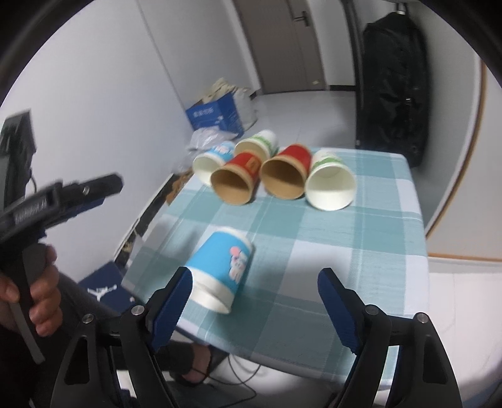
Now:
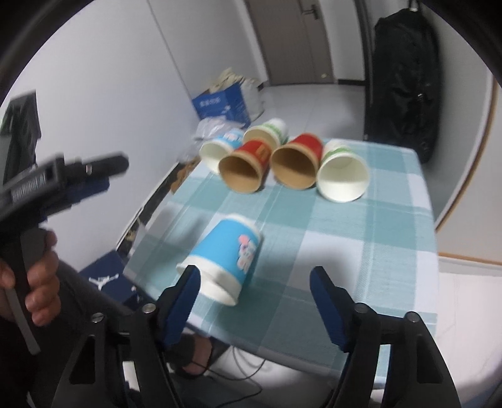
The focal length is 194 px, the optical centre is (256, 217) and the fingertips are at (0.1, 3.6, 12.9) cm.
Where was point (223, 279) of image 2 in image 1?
[216, 289]
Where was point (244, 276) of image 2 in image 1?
[236, 286]
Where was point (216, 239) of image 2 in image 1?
[209, 251]
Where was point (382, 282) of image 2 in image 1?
[371, 287]
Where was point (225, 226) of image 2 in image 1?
[218, 238]
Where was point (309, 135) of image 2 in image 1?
[298, 146]
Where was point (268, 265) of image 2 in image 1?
[259, 275]
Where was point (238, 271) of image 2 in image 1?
[231, 282]
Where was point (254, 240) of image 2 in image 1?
[246, 251]
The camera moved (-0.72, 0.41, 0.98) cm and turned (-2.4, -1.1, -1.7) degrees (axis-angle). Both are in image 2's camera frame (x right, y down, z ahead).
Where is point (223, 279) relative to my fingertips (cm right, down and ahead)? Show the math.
Same point in image 1: (216, 289)
Lens distortion: small
Corrected for the turn = (216, 289) rotated by (2.4, 1.1, 1.7) degrees = (218, 279)
Shift in x = 218 - 223 = -5 px, too small to triangulate
Depth by eye ≈ 16.4 cm
Right of the camera ≈ -2.9 cm
Down from the camera ≈ 5.4 cm
From the fingertips = (right, down, depth) - fingertips = (-2.9, 5.4, 16.4) - (0.1, 3.6, 12.9) = (-3.0, 1.8, 3.5) cm
Would the fingertips close on that exact spot? no
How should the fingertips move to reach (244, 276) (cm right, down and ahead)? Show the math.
Same point in image 1: (236, 286)
Lens distortion: small
Corrected for the turn = (236, 286) rotated by (2.4, 1.1, 1.7) degrees = (238, 276)
Shift in x = 238 - 244 = -6 px, too small to triangulate
Depth by eye ≈ 18.6 cm
Right of the camera ≈ -1.2 cm
Down from the camera ≈ 5.8 cm
From the fingertips = (right, down, depth) - fingertips = (-1.2, 5.8, 18.6) - (0.1, 3.6, 12.9) = (-1.3, 2.2, 5.7) cm
Would the fingertips close on that exact spot? no
